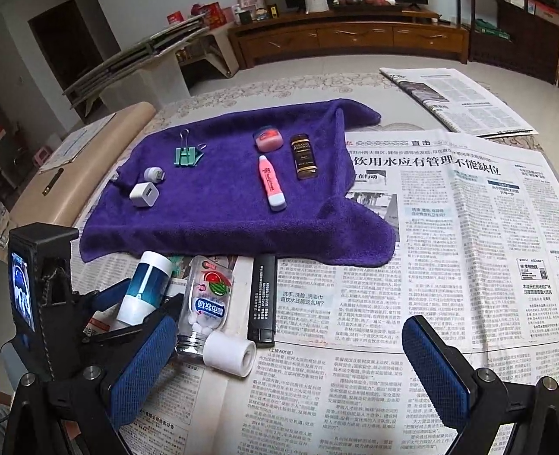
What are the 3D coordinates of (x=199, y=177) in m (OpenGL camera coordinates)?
(-0.107, 0.067, -0.339)

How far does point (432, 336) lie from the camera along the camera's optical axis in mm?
83

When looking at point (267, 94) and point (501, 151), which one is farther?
point (267, 94)

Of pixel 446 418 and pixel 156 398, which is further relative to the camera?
pixel 156 398

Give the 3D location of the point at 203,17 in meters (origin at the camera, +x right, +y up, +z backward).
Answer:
(-0.540, 1.453, -1.363)

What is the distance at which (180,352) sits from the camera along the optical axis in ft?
0.595

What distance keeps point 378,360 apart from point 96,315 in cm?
30.0

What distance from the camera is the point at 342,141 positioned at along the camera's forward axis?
0.267 meters

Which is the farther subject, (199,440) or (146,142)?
(146,142)

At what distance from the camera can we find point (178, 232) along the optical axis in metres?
0.243

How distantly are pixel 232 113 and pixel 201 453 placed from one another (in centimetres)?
40.7

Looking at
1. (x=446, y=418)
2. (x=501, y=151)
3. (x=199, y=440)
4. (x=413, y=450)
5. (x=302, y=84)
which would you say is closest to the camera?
(x=446, y=418)

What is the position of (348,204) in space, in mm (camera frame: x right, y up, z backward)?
(55, 18, -206)

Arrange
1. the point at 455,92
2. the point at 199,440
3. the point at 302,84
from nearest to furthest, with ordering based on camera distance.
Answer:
the point at 199,440
the point at 455,92
the point at 302,84

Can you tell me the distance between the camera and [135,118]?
533 millimetres

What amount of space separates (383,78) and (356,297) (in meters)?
0.442

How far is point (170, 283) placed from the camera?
0.818 ft

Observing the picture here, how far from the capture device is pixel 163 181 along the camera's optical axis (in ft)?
1.179

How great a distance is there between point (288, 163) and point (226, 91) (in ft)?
1.157

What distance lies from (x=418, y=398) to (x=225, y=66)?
226.0 cm

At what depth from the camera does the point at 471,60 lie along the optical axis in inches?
54.80

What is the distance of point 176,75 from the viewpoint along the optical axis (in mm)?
1437

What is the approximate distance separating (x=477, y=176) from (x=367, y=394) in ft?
0.832
